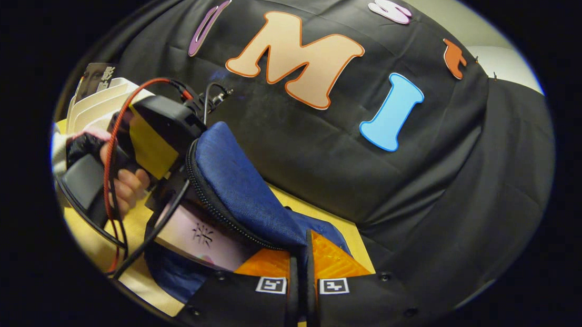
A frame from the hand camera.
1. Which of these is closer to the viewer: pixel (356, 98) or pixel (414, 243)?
pixel (356, 98)
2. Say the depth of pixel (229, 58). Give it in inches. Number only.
18.0
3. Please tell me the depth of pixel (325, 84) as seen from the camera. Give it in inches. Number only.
18.5
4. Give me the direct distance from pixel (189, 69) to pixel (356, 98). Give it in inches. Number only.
25.2
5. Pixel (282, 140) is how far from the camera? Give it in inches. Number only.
22.3
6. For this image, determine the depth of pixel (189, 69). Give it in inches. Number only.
18.6
